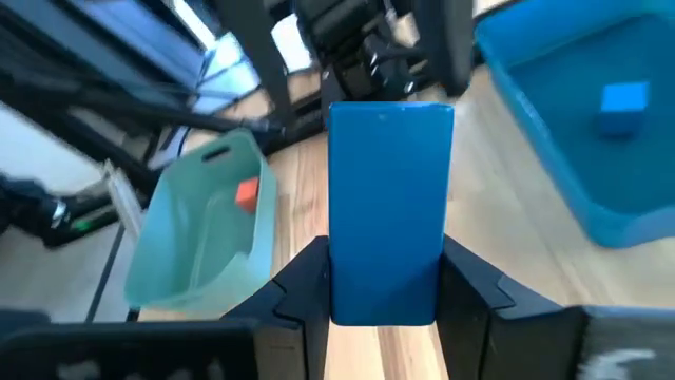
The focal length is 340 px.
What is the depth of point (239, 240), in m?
0.425
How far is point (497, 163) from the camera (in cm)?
33.6
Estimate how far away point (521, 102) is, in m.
0.285
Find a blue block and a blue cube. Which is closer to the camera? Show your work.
Blue block: pixel (390, 204), depth ≈ 8.5 cm
Blue cube: pixel (624, 99), depth ≈ 27.9 cm
Depths: 8.5 < 27.9
Closer to the camera: blue block
